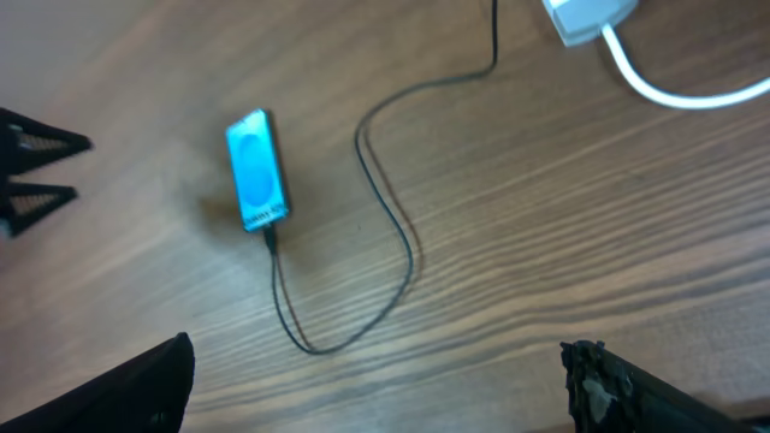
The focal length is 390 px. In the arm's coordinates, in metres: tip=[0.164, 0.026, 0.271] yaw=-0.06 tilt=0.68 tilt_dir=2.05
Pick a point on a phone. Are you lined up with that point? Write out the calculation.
Phone: pixel (262, 203)
Where the gripper would land if lowered vertically: (503, 295)
Offset right in the image: about -0.273 m
Offset up in the image: about 0.100 m
Image right, in the arm's axes = (cos(yaw), sin(yaw)) = (cos(-0.06), sin(-0.06)) = (0.998, -0.060)
Image up, in the arm's axes = (-sin(yaw), cos(yaw)) = (0.060, 0.998)
Move = offset right * image right + offset up * image up = -0.273 * (0.998, -0.060) + 0.100 * (0.060, 0.998) = (-0.266, 0.116) m
Target = tip + move = (0.164, 0.026) + (-0.266, 0.116) = (-0.102, 0.142) m
Distance to move = sqrt((-0.266)^2 + 0.116^2) = 0.290 m
Lined up (within 0.02 m)? 0.290 >= 0.02, so no
